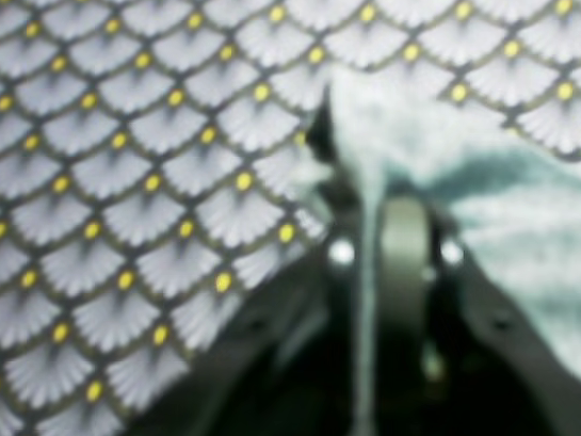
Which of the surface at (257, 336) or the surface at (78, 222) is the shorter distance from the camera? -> the surface at (257, 336)
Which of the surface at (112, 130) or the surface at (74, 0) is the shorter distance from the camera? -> the surface at (112, 130)
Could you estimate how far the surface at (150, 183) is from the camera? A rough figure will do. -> ~23 cm
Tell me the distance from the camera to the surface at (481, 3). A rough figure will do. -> ~23 cm
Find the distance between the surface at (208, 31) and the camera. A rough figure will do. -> ~26 cm
